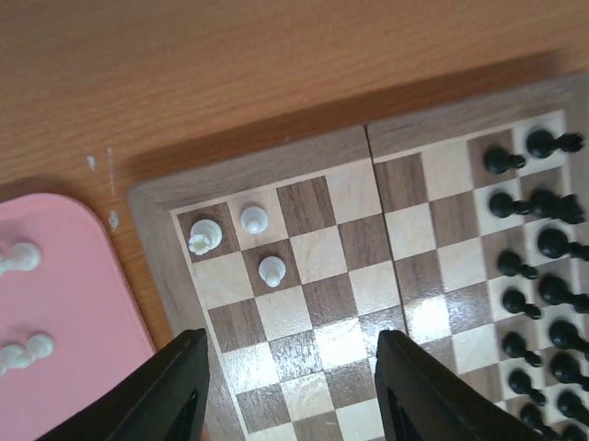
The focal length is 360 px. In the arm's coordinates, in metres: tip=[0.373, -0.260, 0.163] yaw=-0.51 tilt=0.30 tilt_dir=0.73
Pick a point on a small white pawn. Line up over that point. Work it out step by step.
Small white pawn: pixel (272, 268)
Going straight down, the gripper lands at: (273, 249)
Offset right in the image ≈ 0.000 m
Offset up in the image ≈ -0.009 m
Image right, in the arm's axes = (cos(yaw), sin(yaw)) = (cos(-0.51), sin(-0.51)) = (0.873, -0.488)
Image up, in the arm's axes = (-sin(yaw), cos(yaw)) = (0.488, 0.873)
Move = offset right * image right + offset up * image up = 0.000 * (0.873, -0.488) + (-0.009) * (0.488, 0.873) = (-0.004, -0.008) m
New position = tip + move = (0.373, -0.260) + (-0.004, -0.008) = (0.369, -0.268) m
Distance to move = sqrt((-0.004)^2 + (-0.008)^2) = 0.009 m
Lined up before moving (within 0.02 m)? 0.009 < 0.02, so yes
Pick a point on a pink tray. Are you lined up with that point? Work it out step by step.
Pink tray: pixel (75, 298)
Going straight down, the gripper lands at: (273, 249)
Offset right in the image ≈ -0.129 m
Offset up in the image ≈ -0.036 m
Image right, in the arm's axes = (cos(yaw), sin(yaw)) = (cos(-0.51), sin(-0.51)) = (0.873, -0.488)
Image up, in the arm's axes = (-sin(yaw), cos(yaw)) = (0.488, 0.873)
Move = offset right * image right + offset up * image up = -0.129 * (0.873, -0.488) + (-0.036) * (0.488, 0.873) = (-0.130, 0.032) m
New position = tip + move = (0.373, -0.260) + (-0.130, 0.032) = (0.243, -0.228) m
Distance to move = sqrt((-0.130)^2 + 0.032^2) = 0.134 m
Lined up (within 0.02 m)? 0.134 >= 0.02, so no
